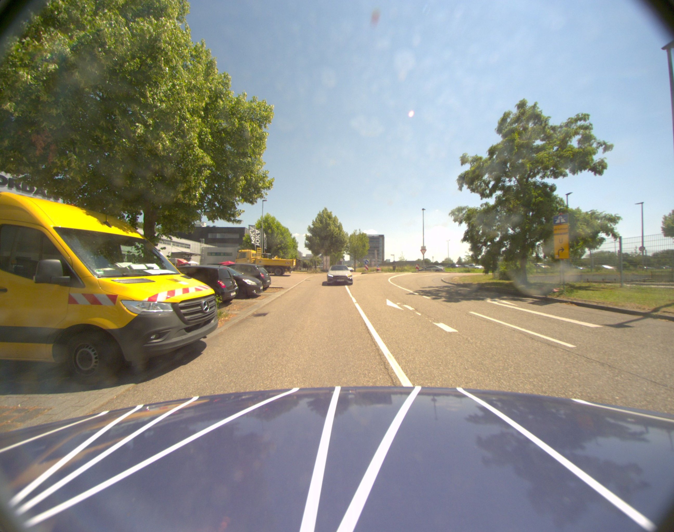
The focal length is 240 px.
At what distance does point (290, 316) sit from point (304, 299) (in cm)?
368

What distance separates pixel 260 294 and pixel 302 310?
3488 millimetres

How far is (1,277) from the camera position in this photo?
3.12 m

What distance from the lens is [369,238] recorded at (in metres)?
53.4

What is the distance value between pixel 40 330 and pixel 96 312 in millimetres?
718

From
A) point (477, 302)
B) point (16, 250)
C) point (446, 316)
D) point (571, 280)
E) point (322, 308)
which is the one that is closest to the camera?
point (16, 250)

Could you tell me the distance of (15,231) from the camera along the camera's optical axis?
3.07 meters

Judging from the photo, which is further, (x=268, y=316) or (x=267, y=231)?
(x=267, y=231)

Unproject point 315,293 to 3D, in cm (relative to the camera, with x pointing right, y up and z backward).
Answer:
(-129, -142, -1335)

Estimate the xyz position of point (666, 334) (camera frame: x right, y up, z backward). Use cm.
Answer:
(734, -147, -529)

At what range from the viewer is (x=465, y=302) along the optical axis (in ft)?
33.3

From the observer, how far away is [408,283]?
61.3ft

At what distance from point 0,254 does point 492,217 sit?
640 inches

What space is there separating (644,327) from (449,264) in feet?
260

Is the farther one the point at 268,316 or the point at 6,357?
the point at 268,316

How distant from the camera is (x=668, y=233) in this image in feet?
92.0

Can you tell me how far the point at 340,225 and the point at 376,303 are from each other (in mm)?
29297

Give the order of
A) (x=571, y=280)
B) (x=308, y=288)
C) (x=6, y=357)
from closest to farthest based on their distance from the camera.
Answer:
1. (x=6, y=357)
2. (x=308, y=288)
3. (x=571, y=280)

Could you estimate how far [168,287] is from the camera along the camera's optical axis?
3908 millimetres

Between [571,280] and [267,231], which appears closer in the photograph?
[571,280]

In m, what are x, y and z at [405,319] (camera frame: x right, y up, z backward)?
(2.08, -1.56, -7.32)

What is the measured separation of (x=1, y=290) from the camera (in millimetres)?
2989

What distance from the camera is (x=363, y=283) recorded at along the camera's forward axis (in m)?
19.0
